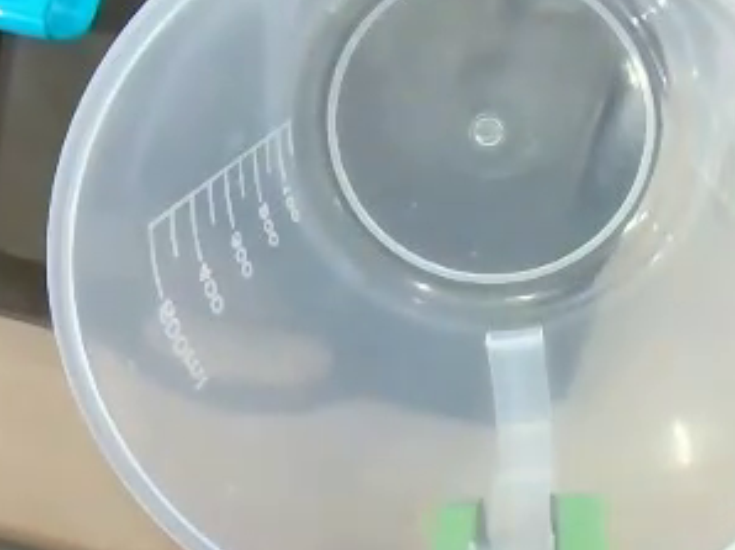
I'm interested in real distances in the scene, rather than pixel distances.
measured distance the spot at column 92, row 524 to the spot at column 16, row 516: 42 mm
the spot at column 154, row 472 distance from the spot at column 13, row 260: 297 mm
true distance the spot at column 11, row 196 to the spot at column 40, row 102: 44 mm
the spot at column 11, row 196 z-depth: 372 mm
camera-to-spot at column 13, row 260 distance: 378 mm
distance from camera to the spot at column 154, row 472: 113 mm
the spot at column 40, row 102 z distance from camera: 358 mm
